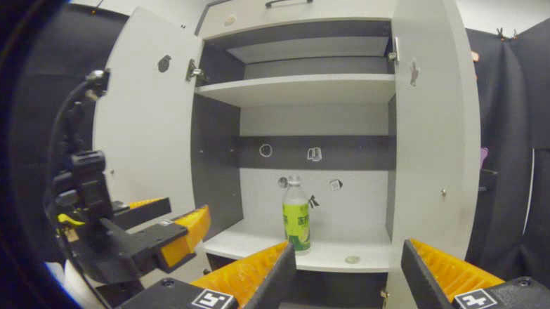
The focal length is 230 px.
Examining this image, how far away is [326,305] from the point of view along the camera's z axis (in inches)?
21.27

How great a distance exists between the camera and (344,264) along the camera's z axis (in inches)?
17.25

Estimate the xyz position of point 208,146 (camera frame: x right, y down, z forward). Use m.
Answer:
(-0.186, -0.024, 0.602)

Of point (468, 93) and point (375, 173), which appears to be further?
point (375, 173)

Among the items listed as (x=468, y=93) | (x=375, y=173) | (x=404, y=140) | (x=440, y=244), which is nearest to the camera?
(x=468, y=93)

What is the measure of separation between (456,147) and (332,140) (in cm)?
50.6

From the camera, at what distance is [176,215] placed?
1.549ft

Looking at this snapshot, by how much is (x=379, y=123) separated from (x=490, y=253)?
1028mm

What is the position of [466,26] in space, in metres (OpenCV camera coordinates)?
(0.917, -0.810, 0.671)

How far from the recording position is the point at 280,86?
486 millimetres

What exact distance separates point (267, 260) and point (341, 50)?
0.651m

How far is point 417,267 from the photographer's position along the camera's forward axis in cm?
9.0

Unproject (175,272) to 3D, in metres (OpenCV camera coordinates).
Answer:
(-0.262, 0.298, 0.421)

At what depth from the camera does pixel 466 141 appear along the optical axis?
12.2cm

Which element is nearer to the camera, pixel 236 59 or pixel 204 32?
pixel 204 32

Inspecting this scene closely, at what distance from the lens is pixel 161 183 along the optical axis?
43.4 cm

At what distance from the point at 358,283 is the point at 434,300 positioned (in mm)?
655

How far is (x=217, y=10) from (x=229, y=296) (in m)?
0.663

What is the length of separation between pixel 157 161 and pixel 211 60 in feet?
1.106

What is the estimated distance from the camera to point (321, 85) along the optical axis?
461 mm

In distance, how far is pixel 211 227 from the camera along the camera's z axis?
598mm

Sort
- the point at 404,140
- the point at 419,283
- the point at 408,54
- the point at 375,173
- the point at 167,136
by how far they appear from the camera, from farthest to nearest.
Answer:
the point at 375,173, the point at 167,136, the point at 404,140, the point at 408,54, the point at 419,283

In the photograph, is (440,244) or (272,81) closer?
(440,244)
